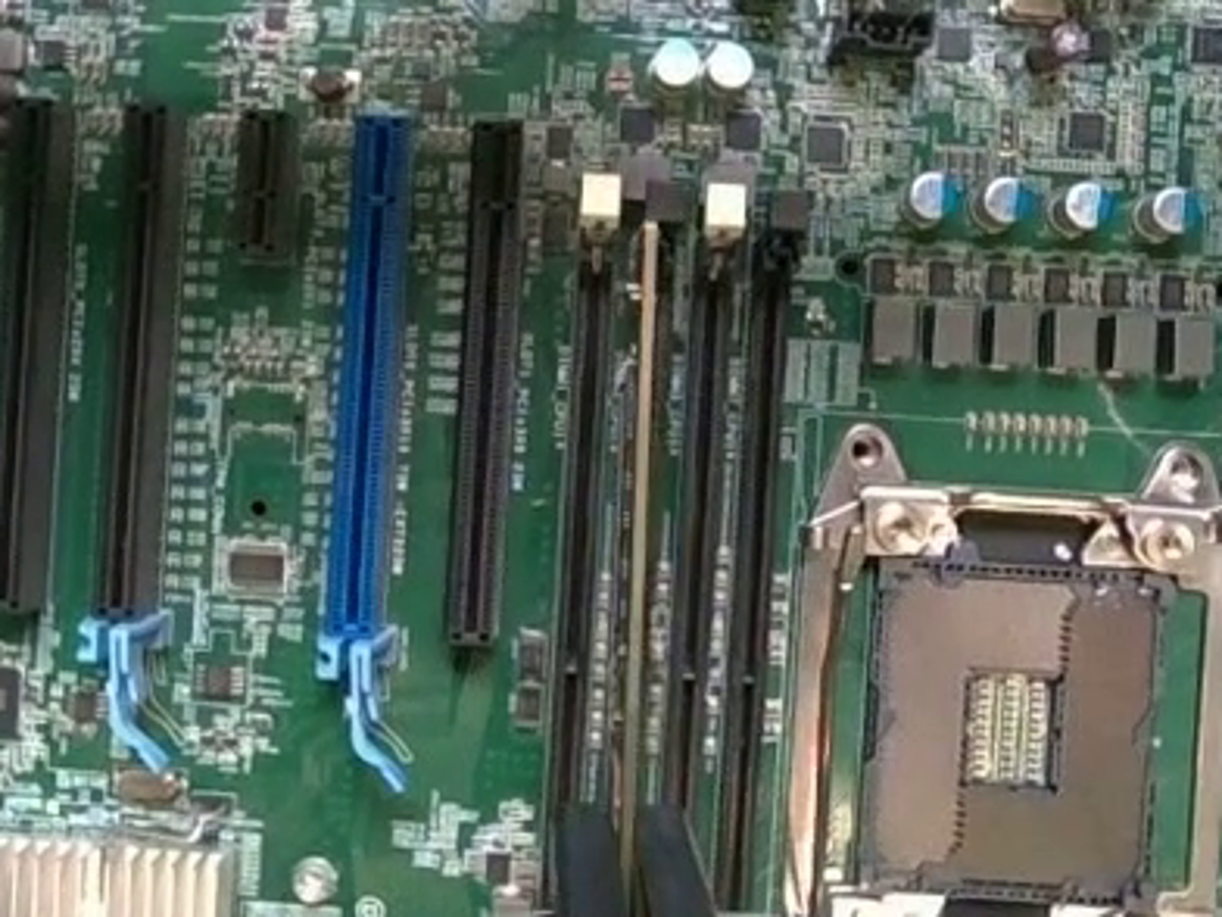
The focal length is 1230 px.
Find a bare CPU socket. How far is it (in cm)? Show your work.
Location: (1002, 725)
Edges: (1001, 896), (1021, 569)
Size in pixels = sqrt((1021 - 1001)^2 + (896 - 569)^2) = 328 px
Actual size: about 5.8 cm
Distance from the camera = focal length * actual size / size in pixels = 1230 * 5.8 / 328 = 21.8 cm
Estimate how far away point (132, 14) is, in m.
0.223
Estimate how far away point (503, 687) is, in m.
0.219
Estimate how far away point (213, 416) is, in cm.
22.1
